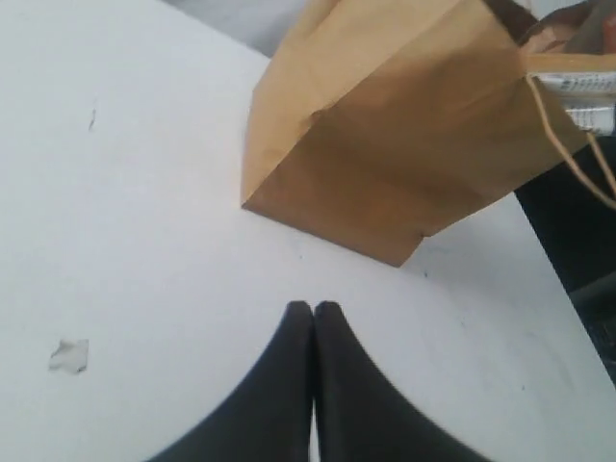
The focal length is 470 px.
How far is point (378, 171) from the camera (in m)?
0.42
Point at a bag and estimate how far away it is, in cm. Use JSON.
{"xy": [404, 126], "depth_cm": 38.6}
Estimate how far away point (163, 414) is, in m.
0.29
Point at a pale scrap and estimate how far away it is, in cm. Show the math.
Pixel: (69, 355)
Edge pixels: (68, 340), (68, 372)
Size in pixels = 372 - 340 = 32 px
Actual size ≈ 1.9 cm
Distance from the camera = focal length * actual size / size in pixels = 470 * 1.9 / 32 = 27.9 cm
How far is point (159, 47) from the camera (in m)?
0.54
